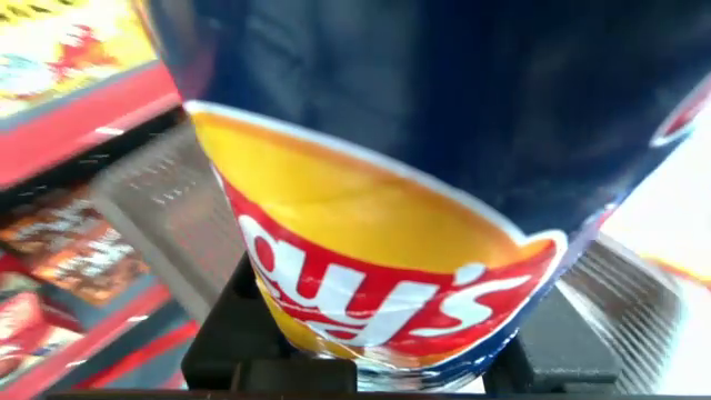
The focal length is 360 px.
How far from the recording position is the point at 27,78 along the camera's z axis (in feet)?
1.072

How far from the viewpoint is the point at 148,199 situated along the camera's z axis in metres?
0.428

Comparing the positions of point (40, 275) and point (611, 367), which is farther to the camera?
point (40, 275)

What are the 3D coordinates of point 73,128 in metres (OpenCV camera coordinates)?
(-0.284, -0.070, 0.363)

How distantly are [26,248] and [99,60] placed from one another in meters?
0.331

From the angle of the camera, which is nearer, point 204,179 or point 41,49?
point 41,49

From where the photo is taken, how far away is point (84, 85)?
0.357 meters

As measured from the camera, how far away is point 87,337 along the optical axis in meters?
0.596

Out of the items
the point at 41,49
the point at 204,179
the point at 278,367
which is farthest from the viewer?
the point at 204,179

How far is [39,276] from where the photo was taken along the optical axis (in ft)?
1.670

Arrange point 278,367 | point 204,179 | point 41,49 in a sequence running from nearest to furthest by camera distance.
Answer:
point 278,367
point 41,49
point 204,179

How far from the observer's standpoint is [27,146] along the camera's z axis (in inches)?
13.54

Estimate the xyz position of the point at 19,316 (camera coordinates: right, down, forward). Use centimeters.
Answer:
(-48.0, 16.9, 51.5)

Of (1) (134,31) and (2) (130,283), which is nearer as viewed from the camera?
(1) (134,31)

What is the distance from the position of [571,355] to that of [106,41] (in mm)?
437

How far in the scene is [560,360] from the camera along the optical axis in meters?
0.073

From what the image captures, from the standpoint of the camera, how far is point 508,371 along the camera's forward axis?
8.0 centimetres

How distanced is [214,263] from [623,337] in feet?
1.470

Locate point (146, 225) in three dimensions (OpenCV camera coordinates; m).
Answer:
(-0.239, 0.031, 0.412)

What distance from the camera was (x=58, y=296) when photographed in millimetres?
541

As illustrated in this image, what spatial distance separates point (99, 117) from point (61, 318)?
377mm

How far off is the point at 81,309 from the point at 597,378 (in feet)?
2.351

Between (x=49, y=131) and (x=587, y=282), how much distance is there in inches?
23.13
